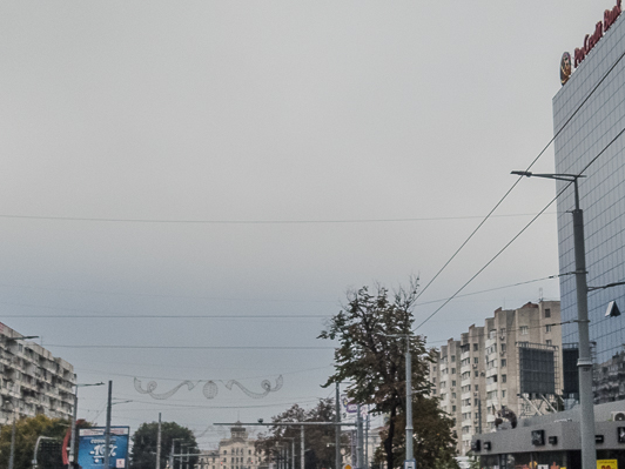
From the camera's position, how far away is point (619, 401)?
228ft

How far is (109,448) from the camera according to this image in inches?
2072

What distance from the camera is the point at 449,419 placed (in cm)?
5443

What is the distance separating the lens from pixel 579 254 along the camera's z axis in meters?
21.2

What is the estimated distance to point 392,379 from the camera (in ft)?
168

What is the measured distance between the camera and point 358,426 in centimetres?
4832

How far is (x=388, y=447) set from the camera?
51.5m

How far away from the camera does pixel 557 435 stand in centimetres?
3260

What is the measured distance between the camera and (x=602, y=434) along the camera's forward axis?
29933mm
